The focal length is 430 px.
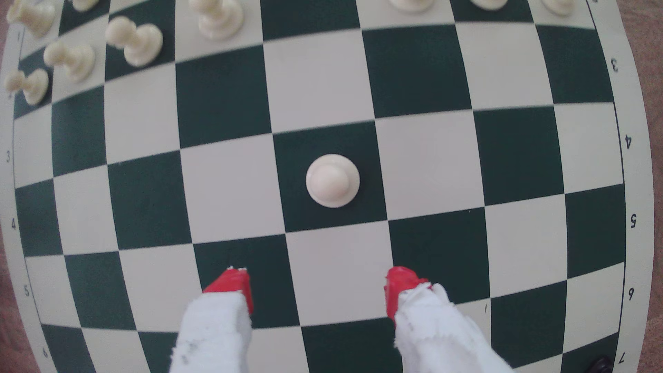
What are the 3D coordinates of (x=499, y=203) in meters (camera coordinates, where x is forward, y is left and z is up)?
(0.154, -0.057, -0.003)

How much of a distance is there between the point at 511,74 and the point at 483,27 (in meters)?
0.022

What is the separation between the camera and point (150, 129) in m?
0.152

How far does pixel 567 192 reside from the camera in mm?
154

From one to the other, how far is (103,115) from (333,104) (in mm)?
100

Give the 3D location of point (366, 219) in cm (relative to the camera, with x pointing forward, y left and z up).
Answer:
(15.4, -0.6, -0.9)

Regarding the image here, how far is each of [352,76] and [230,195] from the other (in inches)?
2.46

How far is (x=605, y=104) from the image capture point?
15.2cm

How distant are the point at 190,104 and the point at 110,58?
51 mm

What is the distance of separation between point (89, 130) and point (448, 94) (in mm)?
151

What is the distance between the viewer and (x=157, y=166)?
15.3cm

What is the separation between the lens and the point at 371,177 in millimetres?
153

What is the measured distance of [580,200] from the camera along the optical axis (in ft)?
0.505

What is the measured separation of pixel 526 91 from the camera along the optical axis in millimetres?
152

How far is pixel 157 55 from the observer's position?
151mm

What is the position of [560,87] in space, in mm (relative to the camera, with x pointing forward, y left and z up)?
(152, -88, 45)

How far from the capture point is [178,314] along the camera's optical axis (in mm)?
155

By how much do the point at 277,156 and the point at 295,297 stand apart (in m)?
0.053
